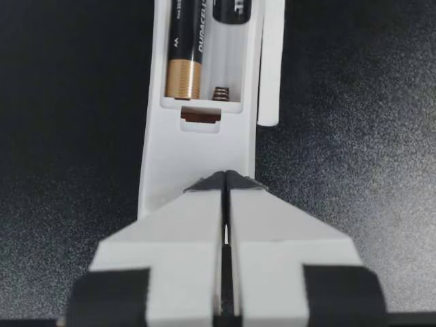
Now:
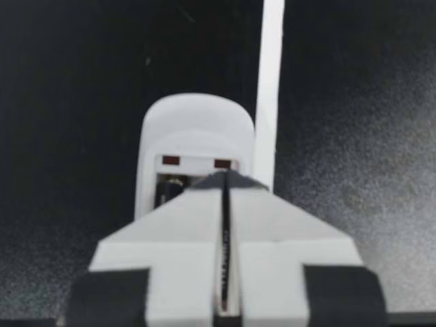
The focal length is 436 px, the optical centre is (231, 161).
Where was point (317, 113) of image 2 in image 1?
out of view
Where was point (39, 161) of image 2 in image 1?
out of view
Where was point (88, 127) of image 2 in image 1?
out of view
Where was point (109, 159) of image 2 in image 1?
out of view
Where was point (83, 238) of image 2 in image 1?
[106, 43]
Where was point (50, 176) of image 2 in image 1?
out of view
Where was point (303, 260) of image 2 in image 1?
on the gripper
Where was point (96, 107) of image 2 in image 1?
out of view
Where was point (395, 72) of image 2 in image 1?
out of view
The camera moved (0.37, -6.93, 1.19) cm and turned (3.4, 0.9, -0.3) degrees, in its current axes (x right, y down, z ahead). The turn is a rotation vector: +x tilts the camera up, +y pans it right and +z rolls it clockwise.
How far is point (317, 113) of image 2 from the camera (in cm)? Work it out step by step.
Same point in image 1: out of view, so can't triangulate
Depth by eye ~ 18.4 cm
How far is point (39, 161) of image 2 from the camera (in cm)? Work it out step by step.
Same point in image 1: out of view, so can't triangulate
Depth by eye ~ 17.6 cm
